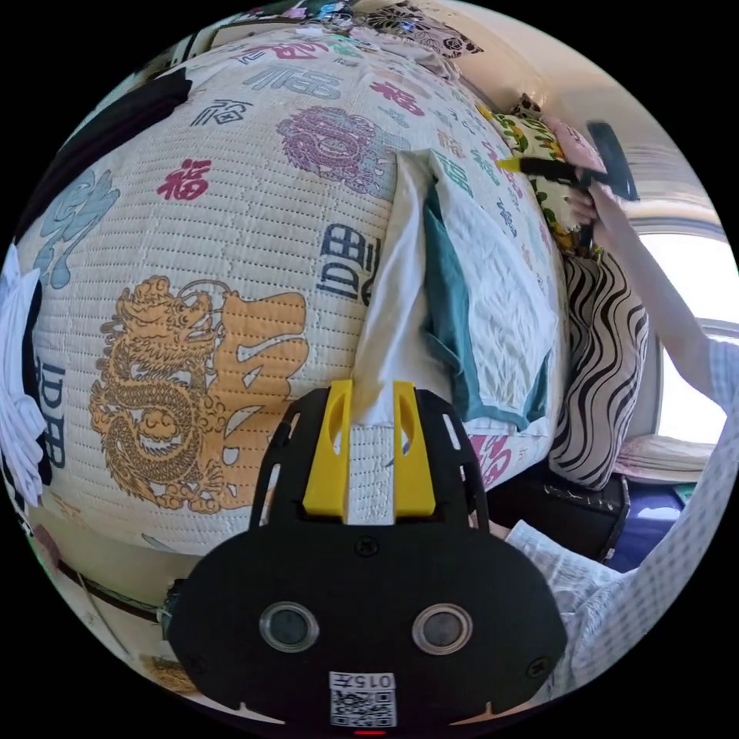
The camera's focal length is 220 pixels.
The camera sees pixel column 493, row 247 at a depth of 259 mm.
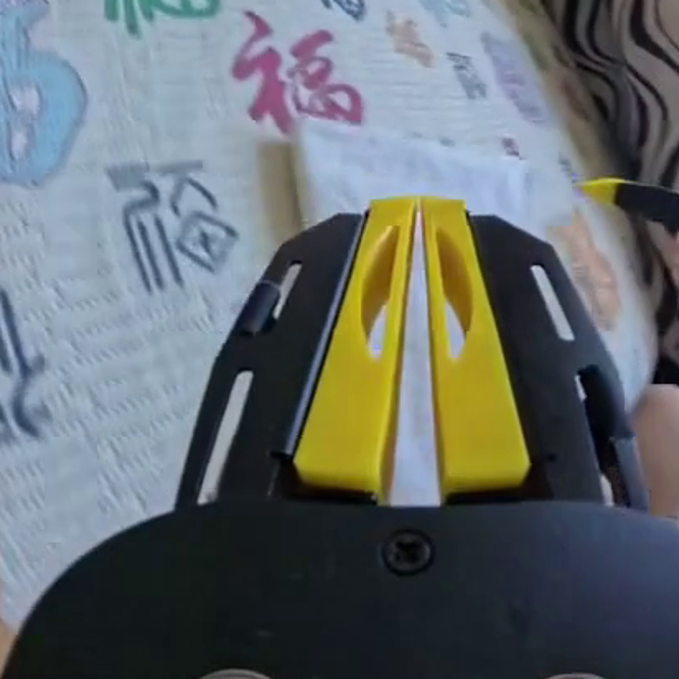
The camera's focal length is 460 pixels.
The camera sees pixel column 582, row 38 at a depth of 718 mm.
